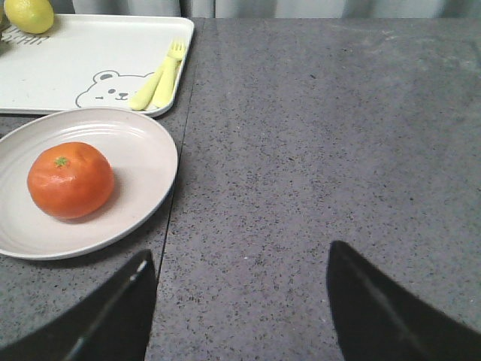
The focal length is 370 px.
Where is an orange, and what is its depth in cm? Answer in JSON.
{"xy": [71, 182], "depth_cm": 31.3}
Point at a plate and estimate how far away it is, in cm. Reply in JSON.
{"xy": [137, 146], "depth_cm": 41.3}
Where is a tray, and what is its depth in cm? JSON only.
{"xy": [92, 60], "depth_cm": 54.7}
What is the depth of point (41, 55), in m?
0.557
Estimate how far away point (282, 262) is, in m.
0.320
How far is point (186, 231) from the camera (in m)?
0.341
